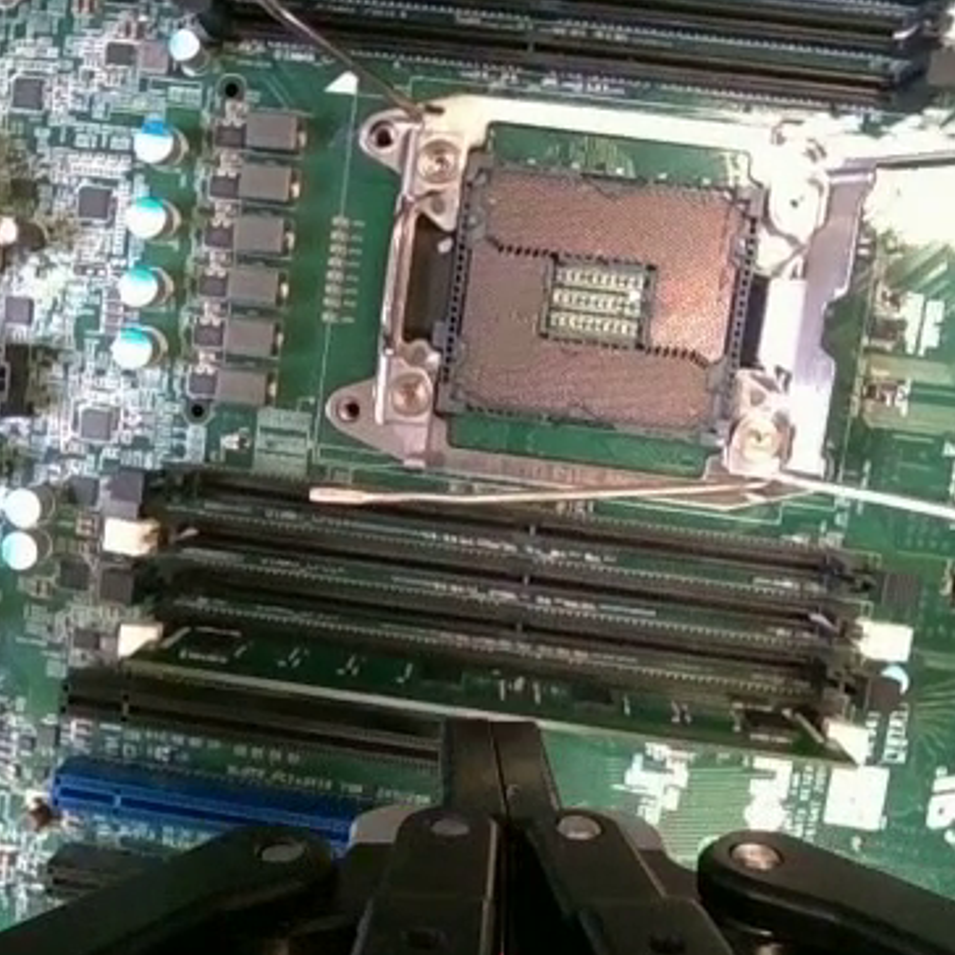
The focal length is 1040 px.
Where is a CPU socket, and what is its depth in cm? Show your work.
Location: (589, 305)
Endpoints: (453, 283), (742, 319)
Size in the image = √((742 − 453)² + (319 − 283)²) = 291 px
Real size ≈ 5.8 cm
Depth = focal length × real size / size in the image = 1040 × 5.8 / 291 = 20.7 cm
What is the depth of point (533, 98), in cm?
20.7
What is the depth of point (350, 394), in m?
0.213
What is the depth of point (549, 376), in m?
0.209
